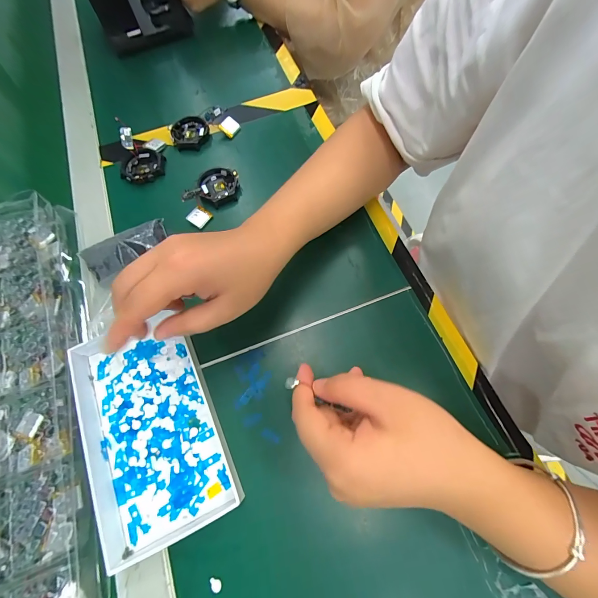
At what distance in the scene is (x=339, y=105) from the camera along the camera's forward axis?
23.08 inches

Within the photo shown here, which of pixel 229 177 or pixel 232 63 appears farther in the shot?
pixel 232 63

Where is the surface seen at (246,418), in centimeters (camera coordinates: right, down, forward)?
(-4.6, 10.6, 26.0)

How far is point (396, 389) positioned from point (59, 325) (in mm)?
317

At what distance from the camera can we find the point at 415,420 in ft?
0.544

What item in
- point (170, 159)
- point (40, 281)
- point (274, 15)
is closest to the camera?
point (40, 281)

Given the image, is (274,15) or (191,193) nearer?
(191,193)

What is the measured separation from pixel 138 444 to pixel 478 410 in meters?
0.295

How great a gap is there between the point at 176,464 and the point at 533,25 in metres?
0.375

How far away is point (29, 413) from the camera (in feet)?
0.855

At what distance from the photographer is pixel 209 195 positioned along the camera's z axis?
35.0 cm

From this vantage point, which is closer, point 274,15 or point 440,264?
point 440,264

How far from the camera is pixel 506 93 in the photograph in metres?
0.178

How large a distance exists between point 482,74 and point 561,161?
0.073m

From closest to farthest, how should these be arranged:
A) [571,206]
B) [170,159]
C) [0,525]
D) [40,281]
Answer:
[571,206], [0,525], [40,281], [170,159]

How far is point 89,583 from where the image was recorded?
22.4 cm

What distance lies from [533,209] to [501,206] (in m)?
0.019

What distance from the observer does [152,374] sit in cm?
27.5

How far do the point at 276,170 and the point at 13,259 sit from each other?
312 millimetres

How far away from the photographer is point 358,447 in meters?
0.162

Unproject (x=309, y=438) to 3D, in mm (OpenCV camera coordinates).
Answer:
(6, 82, 174)

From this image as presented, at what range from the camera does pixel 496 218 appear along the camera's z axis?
0.198m

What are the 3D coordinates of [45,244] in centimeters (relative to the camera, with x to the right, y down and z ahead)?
(-28.0, -6.0, 32.5)
